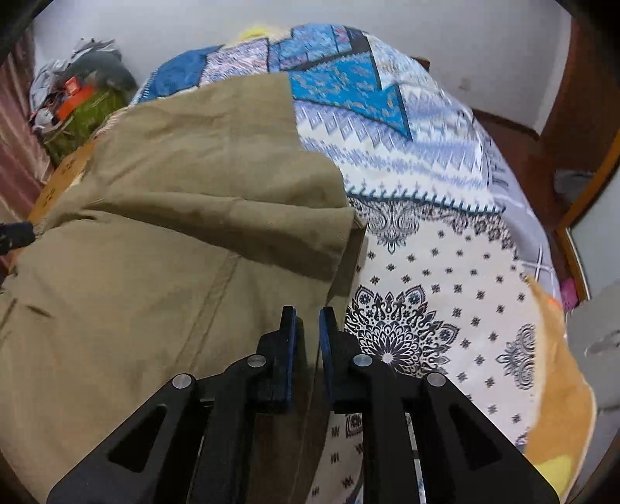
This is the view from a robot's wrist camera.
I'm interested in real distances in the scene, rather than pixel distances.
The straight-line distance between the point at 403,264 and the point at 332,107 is 191 mm.
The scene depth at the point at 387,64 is 300 mm.
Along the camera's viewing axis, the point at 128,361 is 90 mm out.
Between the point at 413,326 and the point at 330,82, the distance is 310 mm.
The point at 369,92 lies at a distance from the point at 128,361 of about 418 mm.
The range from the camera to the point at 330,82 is 262 mm.
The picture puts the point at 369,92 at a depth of 297 mm.
